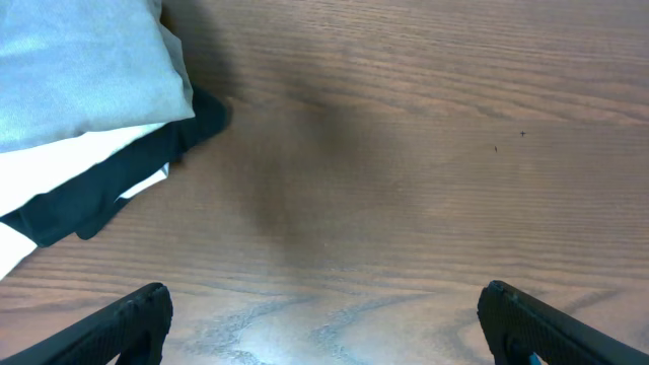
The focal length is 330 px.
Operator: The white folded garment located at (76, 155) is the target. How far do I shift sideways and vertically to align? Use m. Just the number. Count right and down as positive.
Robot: [-0.147, -0.002]
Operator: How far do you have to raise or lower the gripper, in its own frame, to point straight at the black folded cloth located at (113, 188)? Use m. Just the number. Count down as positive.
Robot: 0.028
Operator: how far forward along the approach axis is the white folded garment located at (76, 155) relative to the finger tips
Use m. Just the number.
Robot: 0.109
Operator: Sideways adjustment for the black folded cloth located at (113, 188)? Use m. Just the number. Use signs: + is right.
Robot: -0.144
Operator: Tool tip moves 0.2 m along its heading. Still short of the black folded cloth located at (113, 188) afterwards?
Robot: no
